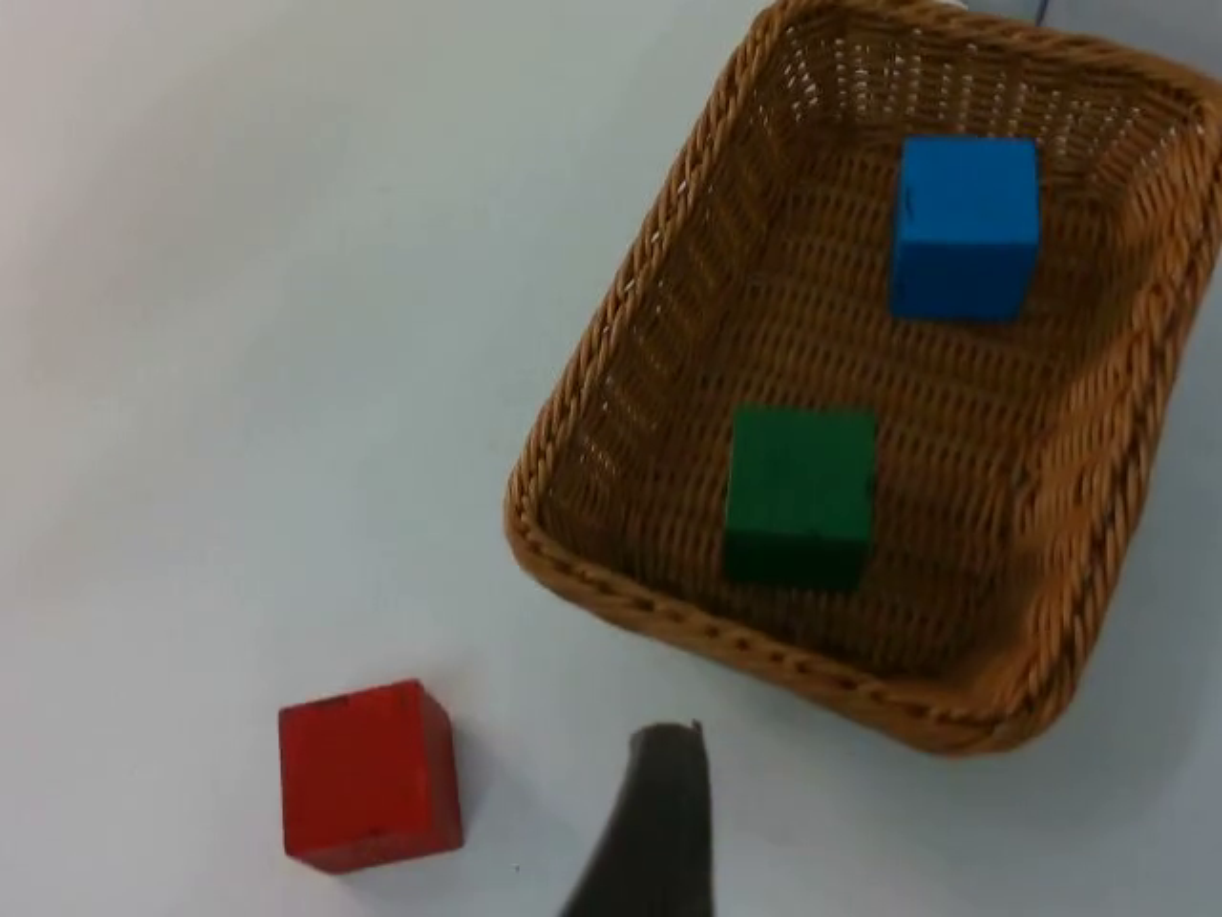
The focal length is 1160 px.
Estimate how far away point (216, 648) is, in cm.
46.0
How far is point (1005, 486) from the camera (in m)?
0.443
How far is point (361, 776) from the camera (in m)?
0.384
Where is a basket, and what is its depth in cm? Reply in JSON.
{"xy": [613, 381], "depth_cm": 43.4}
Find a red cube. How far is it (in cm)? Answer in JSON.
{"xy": [369, 774], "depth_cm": 38.4}
